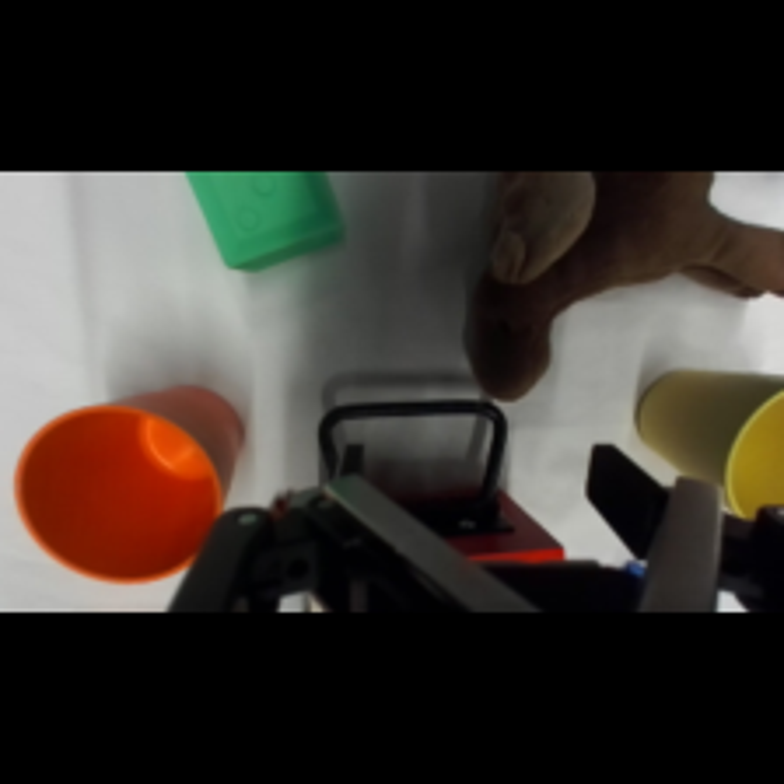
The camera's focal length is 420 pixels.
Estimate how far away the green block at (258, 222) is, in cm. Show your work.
Actual span ≈ 5.8 cm
Edge pixels: (208, 222), (341, 222)
Apparent span = 341 − 208 = 133 px
Depth = focal length × actual span ÷ apparent span = 420 × 5.8 ÷ 133 = 18.3 cm
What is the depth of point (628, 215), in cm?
20.0
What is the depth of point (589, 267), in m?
0.208
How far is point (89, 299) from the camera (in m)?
0.232
